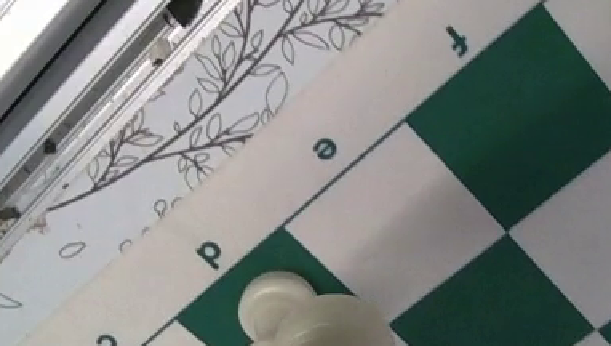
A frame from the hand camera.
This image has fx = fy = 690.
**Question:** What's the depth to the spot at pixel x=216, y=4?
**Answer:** 14.4 cm

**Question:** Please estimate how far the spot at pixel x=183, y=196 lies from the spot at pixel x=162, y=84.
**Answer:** 2.6 cm

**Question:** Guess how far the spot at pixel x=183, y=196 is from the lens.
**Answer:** 15.9 cm

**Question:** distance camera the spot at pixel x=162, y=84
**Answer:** 14.9 cm

